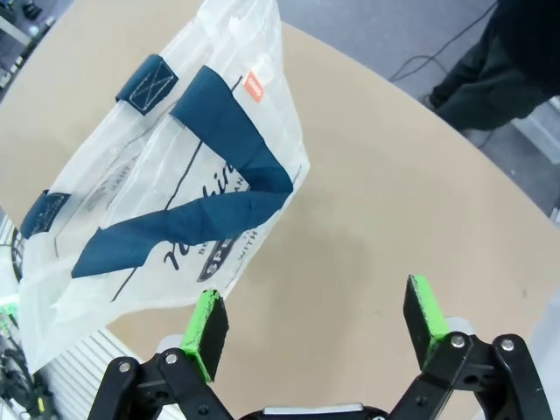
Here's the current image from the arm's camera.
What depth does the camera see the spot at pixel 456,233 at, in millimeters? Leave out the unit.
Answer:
439
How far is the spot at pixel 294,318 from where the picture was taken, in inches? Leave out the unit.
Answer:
17.4
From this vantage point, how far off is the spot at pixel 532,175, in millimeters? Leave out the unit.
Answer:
1326
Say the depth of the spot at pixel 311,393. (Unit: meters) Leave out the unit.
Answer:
0.432
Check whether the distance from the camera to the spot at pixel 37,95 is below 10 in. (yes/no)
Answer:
no
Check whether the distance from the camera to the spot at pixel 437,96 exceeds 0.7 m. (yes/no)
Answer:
yes
